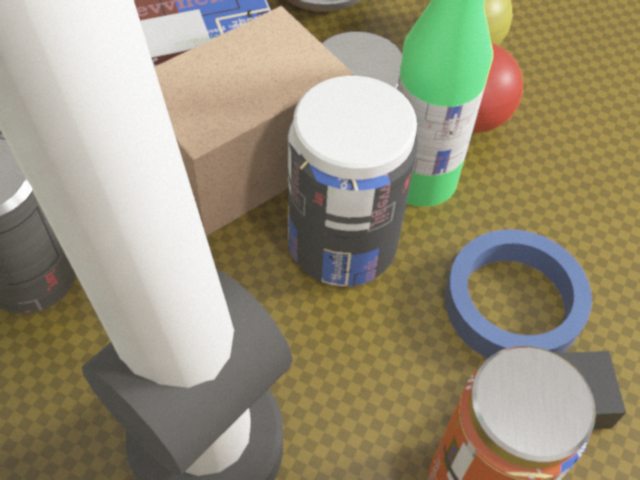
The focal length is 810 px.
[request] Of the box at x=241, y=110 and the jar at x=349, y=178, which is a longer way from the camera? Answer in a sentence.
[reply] It's the box.
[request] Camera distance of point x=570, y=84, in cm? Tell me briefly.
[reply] 72.6 cm, roughly.
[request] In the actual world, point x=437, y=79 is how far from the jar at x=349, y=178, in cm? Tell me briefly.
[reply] ~9.6 cm
